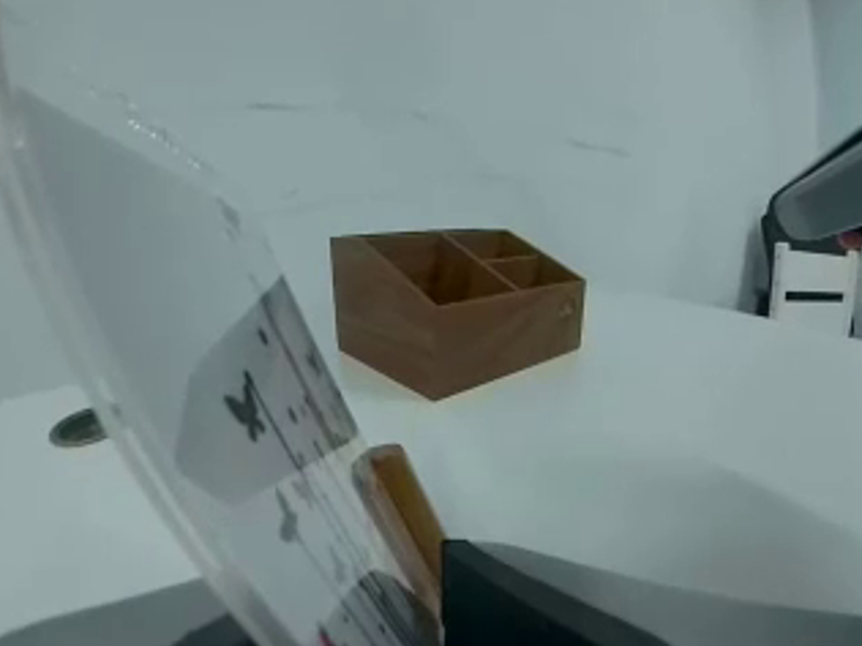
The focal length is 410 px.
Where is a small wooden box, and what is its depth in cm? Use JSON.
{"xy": [440, 309], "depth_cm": 28.8}
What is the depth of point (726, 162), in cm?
142.8
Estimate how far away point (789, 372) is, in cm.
33.1
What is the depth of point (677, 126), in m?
1.159
